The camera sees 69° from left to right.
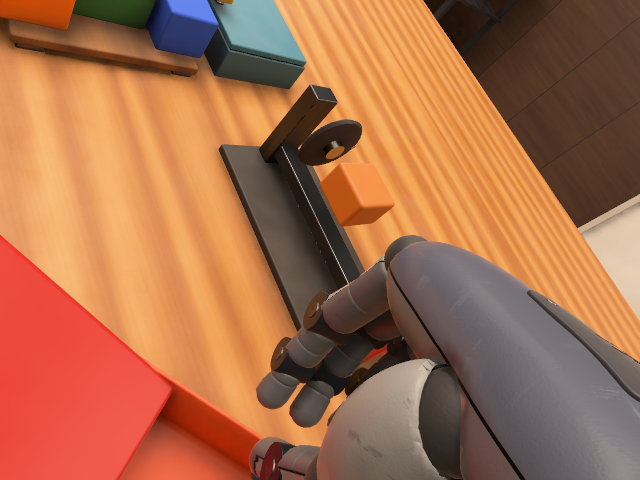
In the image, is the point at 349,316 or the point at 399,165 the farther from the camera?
the point at 399,165

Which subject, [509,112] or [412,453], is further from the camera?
[509,112]

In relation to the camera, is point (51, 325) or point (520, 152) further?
point (520, 152)

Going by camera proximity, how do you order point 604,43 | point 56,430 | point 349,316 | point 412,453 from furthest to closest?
point 604,43
point 56,430
point 349,316
point 412,453

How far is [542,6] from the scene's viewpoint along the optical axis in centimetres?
258.9

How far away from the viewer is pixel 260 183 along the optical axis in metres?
0.489

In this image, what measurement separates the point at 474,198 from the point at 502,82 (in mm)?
2300

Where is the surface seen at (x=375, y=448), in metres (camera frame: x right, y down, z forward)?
(0.012, 0.043, 0.097)

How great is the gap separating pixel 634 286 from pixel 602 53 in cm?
120.5

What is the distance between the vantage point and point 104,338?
0.261 metres

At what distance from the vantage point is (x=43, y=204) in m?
0.349

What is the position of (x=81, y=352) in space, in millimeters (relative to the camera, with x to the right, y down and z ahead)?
(-128, 60, 249)

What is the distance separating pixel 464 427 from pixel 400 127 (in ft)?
2.444

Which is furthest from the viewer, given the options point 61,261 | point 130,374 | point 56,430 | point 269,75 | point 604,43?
point 604,43

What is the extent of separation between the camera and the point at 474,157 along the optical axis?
0.918 m

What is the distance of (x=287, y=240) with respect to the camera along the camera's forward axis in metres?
0.470

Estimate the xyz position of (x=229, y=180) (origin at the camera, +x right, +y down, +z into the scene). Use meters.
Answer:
(-0.093, -0.061, 0.479)

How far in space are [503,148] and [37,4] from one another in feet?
3.046

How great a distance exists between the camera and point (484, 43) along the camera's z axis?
283.6 cm

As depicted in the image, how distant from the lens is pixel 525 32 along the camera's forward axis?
266.5 cm

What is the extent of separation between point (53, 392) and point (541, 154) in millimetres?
2866

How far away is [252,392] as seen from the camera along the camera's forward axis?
372mm

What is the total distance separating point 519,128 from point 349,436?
296.7cm
